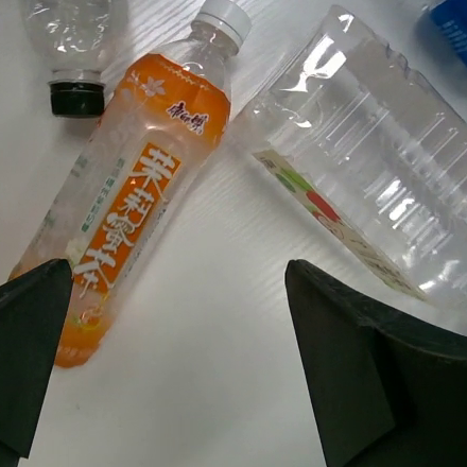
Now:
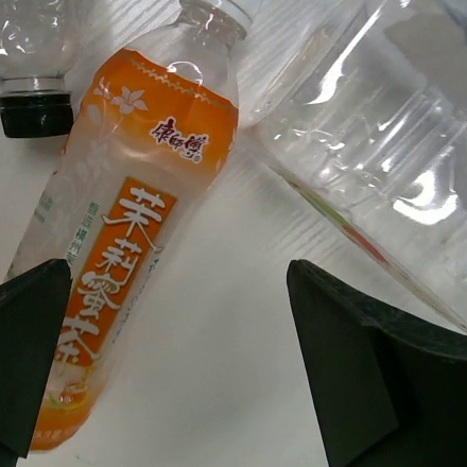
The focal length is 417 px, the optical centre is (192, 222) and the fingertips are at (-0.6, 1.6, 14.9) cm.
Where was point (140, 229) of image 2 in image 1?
[153, 183]
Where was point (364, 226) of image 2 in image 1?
[322, 188]
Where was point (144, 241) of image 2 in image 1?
[156, 193]
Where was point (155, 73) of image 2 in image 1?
[172, 69]
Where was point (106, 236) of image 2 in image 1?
[128, 185]
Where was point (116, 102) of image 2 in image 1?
[143, 88]
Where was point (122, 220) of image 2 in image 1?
[141, 174]
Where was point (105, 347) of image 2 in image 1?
[119, 279]
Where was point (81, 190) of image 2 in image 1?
[112, 150]
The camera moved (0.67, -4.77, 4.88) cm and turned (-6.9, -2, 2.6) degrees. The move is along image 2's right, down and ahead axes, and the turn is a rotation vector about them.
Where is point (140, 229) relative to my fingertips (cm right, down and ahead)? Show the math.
Match in image 1: (153, 183)
Lens distortion: small
With the camera's turn undone = (153, 183) rotated by (6.9, 2, -2.6) degrees = (164, 133)
Shift in y = 133 - 229 = -96 px
Pixels from centre = 133 - 222 = -89 px
Depth = (focal length * move down - pixels from centre * move ahead) / shift = (417 * (-4.77) - (-89) * 4.88) / (-96) = (-1989.09 - (-434.32)) / (-96) = -1554.77 / (-96) = 16.2 cm
Right of the camera = (x - centre x) * depth / focal length = (140 - 192) * 16.2 / 417 = -2.0 cm
Down from the camera = (y - centre y) * depth / focal length = (229 - 222) * 16.2 / 417 = 0.3 cm
Offset = (right, down, depth) - fingertips = (-2.0, 0.3, 16.2) - (-0.6, 1.6, 14.9) = (-1.4, -1.3, 1.3) cm
Between the fingers? no
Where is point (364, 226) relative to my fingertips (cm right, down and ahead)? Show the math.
Match in image 1: (322, 188)
Lens distortion: small
With the camera's turn undone = (322, 188) rotated by (6.9, 2, -2.6) degrees = (338, 130)
Shift in y = 130 - 226 = -96 px
Pixels from centre = 130 - 222 = -92 px
Depth = (focal length * move down - pixels from centre * move ahead) / shift = (417 * (-4.77) - (-92) * 4.88) / (-96) = (-1989.09 - (-448.96)) / (-96) = -1540.13 / (-96) = 16.0 cm
Right of the camera = (x - centre x) * depth / focal length = (364 - 192) * 16.0 / 417 = 6.6 cm
Down from the camera = (y - centre y) * depth / focal length = (226 - 222) * 16.0 / 417 = 0.2 cm
Offset = (right, down, depth) - fingertips = (6.6, 0.2, 16.0) - (-0.6, 1.6, 14.9) = (7.2, -1.4, 1.1) cm
Between the fingers? no
